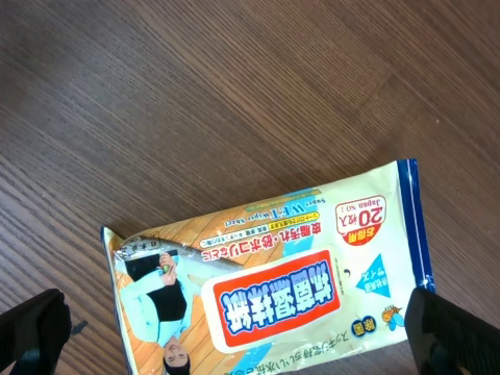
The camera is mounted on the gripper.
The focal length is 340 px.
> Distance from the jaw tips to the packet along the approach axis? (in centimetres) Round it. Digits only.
9
